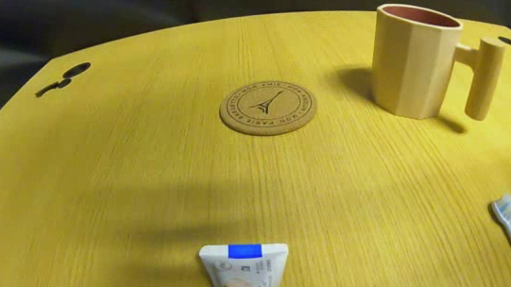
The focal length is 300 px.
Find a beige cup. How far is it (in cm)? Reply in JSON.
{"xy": [417, 50], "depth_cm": 18.6}
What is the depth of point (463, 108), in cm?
25.1
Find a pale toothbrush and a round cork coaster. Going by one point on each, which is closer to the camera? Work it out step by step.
Pale toothbrush: pixel (505, 208), depth ~ 16.0 cm
Round cork coaster: pixel (266, 109), depth ~ 27.3 cm
Depths: 16.0 < 27.3
Closer to the camera: pale toothbrush
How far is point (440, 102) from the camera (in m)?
0.227
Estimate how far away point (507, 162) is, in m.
0.195
